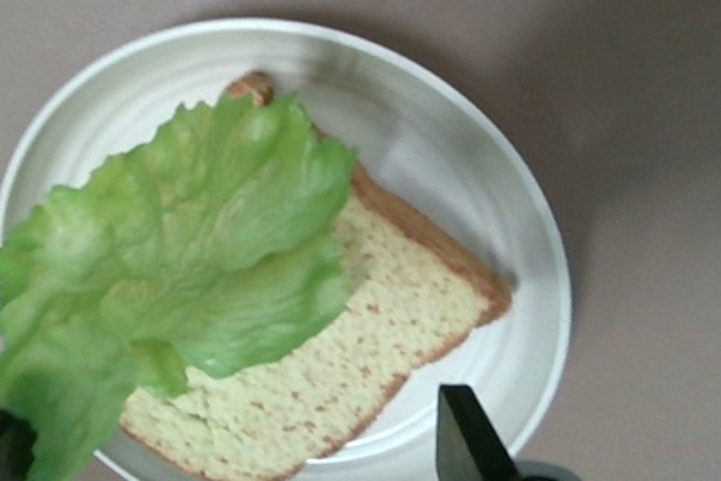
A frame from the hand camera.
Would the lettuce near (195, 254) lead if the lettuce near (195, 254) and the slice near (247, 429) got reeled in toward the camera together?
Yes
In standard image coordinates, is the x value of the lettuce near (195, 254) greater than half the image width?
No
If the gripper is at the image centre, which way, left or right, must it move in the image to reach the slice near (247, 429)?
Left
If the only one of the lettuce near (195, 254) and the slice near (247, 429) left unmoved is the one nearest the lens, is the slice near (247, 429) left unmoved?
No
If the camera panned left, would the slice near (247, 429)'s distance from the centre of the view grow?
No
